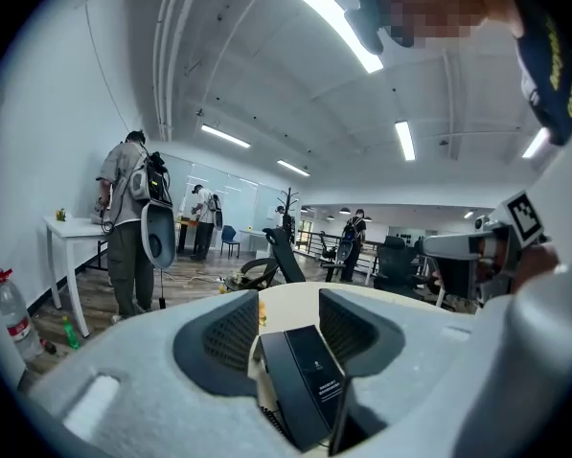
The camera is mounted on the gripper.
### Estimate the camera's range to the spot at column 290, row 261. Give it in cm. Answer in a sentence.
The z-distance from the camera to the spot at column 290, row 261 is 126.5 cm.

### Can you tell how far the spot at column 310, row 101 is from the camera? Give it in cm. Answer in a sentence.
From the lens, the spot at column 310, row 101 is about 241.6 cm away.

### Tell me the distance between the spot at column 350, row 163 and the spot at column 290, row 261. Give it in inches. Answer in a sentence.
Measured in 3D, the distance from the spot at column 350, row 163 to the spot at column 290, row 261 is 185.0 in.

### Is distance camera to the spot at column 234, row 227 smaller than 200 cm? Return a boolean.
false

